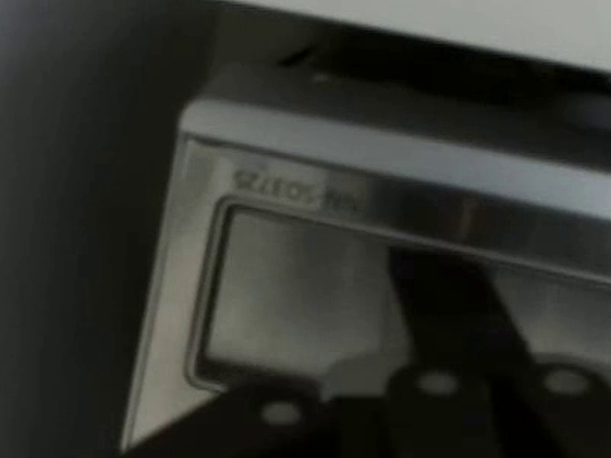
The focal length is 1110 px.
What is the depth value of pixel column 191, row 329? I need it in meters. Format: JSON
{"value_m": 0.167}
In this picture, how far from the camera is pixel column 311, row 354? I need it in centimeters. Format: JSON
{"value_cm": 16.7}
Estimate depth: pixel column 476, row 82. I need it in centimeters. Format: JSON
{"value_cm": 20.1}
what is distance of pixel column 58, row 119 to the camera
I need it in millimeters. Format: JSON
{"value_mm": 249}
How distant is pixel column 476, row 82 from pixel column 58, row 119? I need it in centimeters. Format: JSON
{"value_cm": 9.9}
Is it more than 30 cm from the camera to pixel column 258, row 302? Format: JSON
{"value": false}
